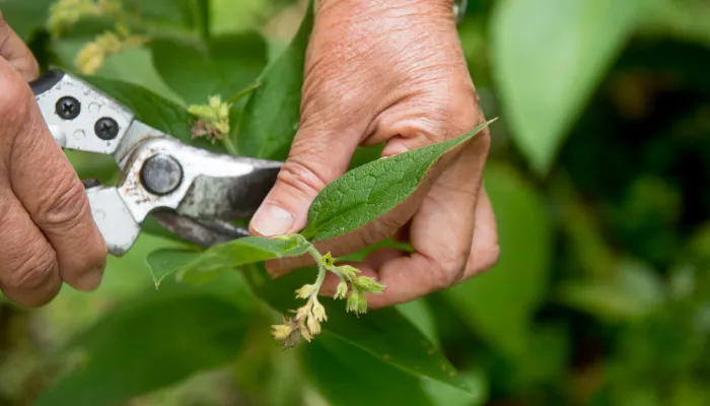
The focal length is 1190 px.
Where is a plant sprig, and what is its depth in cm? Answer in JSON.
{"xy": [312, 291], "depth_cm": 46.8}
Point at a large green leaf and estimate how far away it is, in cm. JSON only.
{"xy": [363, 330], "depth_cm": 54.3}
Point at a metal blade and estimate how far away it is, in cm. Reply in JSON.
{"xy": [229, 194], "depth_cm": 53.9}
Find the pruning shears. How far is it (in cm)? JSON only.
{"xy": [152, 170], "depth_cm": 53.8}
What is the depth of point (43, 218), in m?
0.513
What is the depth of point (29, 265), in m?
0.518
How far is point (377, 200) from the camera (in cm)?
47.1
